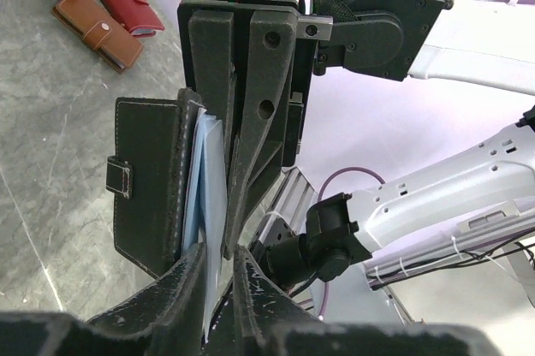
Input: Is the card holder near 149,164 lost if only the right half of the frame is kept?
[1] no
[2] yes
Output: 2
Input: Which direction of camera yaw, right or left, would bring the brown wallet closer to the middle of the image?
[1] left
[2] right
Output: 1
